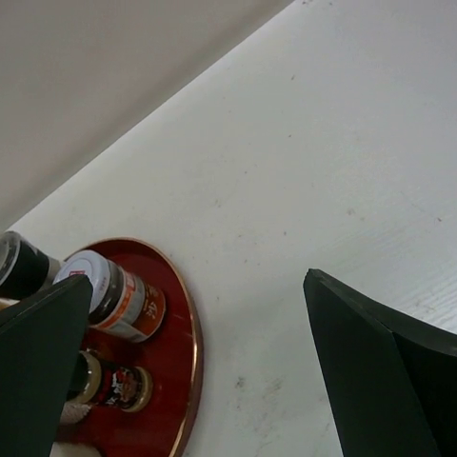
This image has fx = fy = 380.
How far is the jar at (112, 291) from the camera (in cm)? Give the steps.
Actual size ~ 5.5 cm
Edges: (92, 326), (125, 271)
Size in pixels = sqrt((125 - 92)**2 + (326 - 271)**2) = 64 px
Depth = focal length * actual size / size in pixels = 380 * 5.5 / 64 = 32.7 cm
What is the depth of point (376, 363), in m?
0.084
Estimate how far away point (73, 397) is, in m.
0.279
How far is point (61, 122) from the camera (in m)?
0.580
